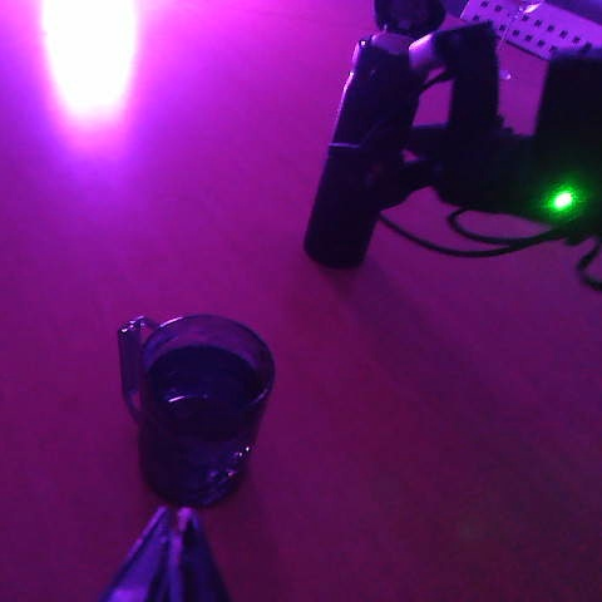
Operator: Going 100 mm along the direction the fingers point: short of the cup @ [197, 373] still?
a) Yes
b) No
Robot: a) Yes
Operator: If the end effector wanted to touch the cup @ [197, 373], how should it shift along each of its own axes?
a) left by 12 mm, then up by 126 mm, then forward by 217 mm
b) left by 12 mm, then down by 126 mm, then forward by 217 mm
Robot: b) left by 12 mm, then down by 126 mm, then forward by 217 mm
